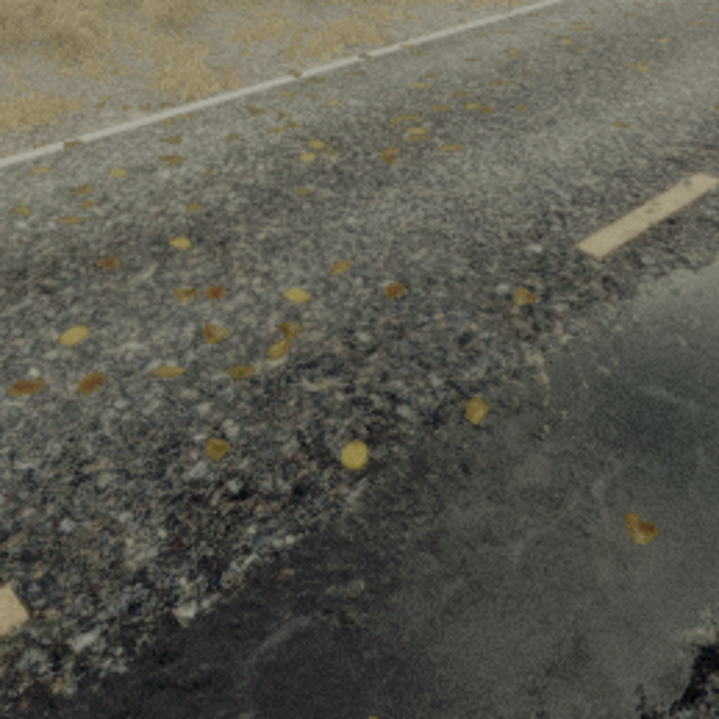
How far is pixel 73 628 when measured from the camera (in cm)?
329

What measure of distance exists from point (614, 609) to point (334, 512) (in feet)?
3.51

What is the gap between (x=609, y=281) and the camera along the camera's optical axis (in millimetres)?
5021

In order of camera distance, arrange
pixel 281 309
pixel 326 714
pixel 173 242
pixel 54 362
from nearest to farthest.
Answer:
1. pixel 326 714
2. pixel 54 362
3. pixel 281 309
4. pixel 173 242

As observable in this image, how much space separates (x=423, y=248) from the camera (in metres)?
5.26

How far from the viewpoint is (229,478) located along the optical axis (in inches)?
150

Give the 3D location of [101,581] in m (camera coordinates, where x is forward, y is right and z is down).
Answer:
(3.43, -0.93, 0.75)

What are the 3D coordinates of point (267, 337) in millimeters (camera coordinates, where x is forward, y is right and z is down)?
(4554, -465, -143)

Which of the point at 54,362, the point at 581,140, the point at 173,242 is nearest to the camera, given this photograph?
the point at 54,362

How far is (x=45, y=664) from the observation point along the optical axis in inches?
125

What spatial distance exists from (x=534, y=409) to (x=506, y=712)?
1413 mm

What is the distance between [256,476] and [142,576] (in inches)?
23.7

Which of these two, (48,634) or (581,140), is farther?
(581,140)

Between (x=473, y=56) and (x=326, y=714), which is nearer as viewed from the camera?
(x=326, y=714)

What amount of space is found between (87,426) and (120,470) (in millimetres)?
329

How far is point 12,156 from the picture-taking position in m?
6.34

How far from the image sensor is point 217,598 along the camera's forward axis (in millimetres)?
3399

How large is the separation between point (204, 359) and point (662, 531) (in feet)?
7.05

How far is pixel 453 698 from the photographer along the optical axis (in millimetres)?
3164

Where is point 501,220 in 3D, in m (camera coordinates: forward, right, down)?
(5.53, 0.88, -0.89)

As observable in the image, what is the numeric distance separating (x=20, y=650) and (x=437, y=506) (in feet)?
5.15

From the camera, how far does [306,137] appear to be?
6.56 metres

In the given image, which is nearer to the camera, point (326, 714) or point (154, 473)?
point (326, 714)
